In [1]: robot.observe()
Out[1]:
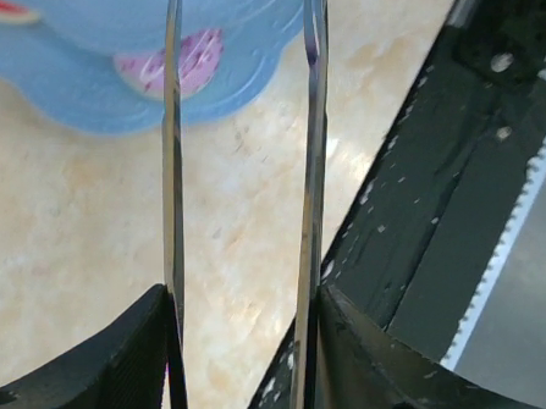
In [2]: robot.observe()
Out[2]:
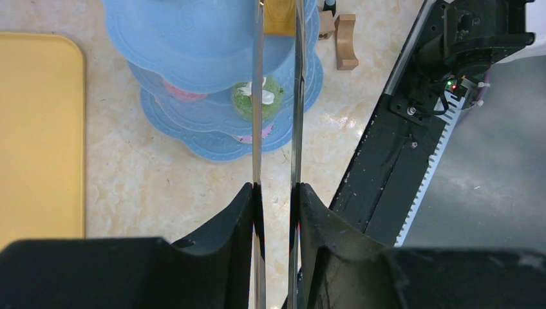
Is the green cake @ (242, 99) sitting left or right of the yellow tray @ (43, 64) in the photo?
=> right
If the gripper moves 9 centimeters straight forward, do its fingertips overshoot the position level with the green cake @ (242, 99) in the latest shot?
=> no
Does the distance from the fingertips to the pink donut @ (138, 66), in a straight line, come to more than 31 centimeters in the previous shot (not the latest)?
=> no
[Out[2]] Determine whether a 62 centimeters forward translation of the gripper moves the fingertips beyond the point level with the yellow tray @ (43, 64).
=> yes
